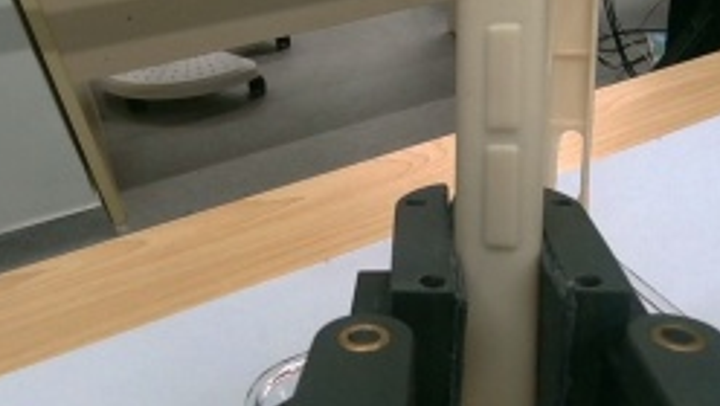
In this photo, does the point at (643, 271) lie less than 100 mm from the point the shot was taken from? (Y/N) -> N
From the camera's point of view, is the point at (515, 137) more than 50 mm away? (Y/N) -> Y
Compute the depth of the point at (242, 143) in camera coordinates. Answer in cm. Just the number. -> 163.8
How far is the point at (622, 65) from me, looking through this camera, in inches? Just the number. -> 66.8
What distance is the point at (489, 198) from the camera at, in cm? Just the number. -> 8.2
